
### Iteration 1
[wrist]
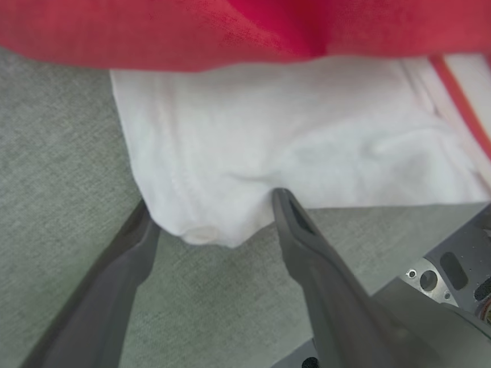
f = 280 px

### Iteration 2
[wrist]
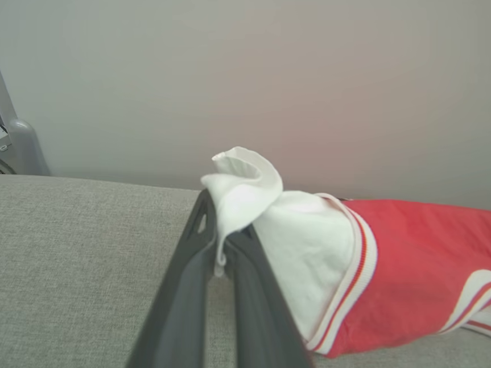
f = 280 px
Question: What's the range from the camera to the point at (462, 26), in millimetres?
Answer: The camera is 344 mm from the point at (462, 26).

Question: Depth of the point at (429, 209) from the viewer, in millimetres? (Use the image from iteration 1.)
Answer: Approximately 125 mm.

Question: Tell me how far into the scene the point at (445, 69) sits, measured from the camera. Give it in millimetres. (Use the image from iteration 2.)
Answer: 383 mm from the camera.

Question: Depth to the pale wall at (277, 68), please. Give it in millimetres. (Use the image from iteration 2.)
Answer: Roughly 365 mm from the viewpoint.

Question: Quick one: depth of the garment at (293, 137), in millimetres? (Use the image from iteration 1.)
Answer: The depth is 101 mm.

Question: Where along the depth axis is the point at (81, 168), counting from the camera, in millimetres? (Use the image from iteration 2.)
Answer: Somewhere near 468 mm.

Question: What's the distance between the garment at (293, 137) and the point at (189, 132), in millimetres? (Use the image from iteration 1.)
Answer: About 36 mm.

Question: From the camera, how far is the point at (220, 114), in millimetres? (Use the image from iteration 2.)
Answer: Approximately 408 mm.

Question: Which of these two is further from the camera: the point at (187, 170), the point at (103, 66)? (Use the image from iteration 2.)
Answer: The point at (187, 170) is the more distant one.

